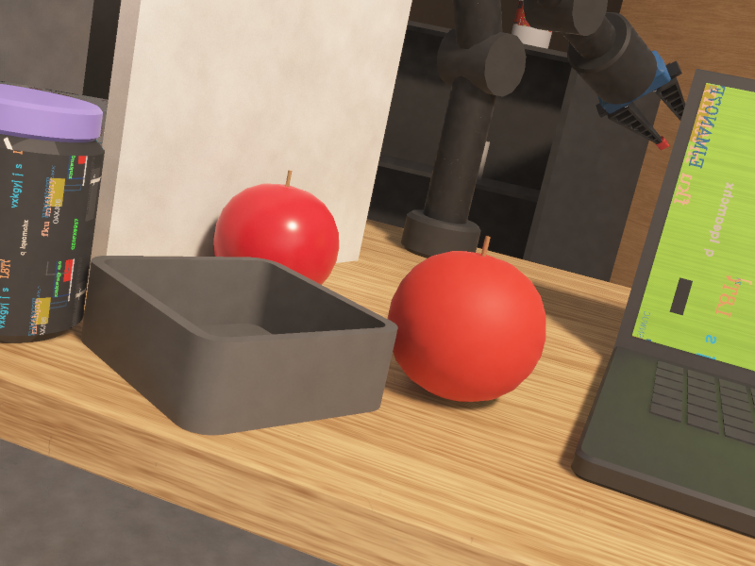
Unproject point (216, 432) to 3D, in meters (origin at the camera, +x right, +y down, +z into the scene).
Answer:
(-0.065, 0.060, 0.346)

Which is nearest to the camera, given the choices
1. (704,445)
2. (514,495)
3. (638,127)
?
(514,495)

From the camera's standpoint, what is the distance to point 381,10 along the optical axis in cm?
63.7

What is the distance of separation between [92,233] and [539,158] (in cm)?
177.5

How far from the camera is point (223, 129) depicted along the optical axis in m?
0.538

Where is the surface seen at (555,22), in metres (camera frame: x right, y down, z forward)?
(0.169, -0.248, 0.813)

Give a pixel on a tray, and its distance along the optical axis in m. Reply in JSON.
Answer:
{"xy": [235, 368], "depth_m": 0.341}

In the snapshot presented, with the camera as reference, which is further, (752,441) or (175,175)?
(175,175)

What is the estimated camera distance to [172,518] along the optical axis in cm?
154.0

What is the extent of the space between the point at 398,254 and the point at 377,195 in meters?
1.417

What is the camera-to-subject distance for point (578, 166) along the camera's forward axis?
1.589 meters

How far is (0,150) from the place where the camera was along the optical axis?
36.2 centimetres

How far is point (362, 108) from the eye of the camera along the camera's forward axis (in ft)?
2.148

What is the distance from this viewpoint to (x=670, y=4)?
12.576ft

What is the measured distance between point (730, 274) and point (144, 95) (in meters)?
0.382

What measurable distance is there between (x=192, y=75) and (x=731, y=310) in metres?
0.370

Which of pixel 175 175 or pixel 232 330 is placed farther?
pixel 175 175

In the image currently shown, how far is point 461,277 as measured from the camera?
16.22 inches
